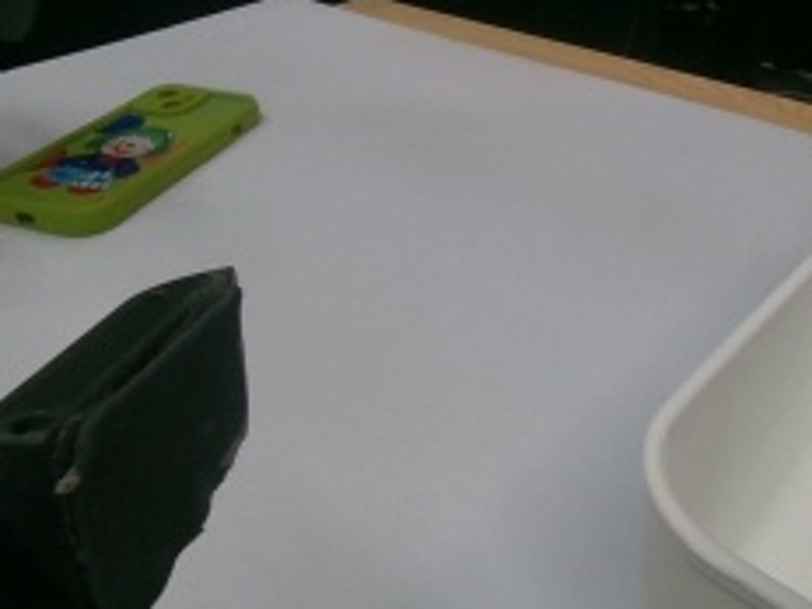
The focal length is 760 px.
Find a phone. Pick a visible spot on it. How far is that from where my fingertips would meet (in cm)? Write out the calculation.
Where the fingertips would meet: pixel (548, 312), depth ≈ 11.2 cm
Phone: pixel (71, 190), depth ≈ 36.4 cm
Ahead = object depth − fingertip depth = 36.4 − 11.2 = 25.2 cm
Right of the fingertips ≈ -20.9 cm
Down from the fingertips ≈ -4.4 cm
Distance = √(ahead² + right² + down²) = √(25.2² + (-20.9)² + (-4.4)²) = 33.0 cm
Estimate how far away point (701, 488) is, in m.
0.156
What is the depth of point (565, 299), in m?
0.311
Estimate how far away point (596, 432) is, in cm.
25.1
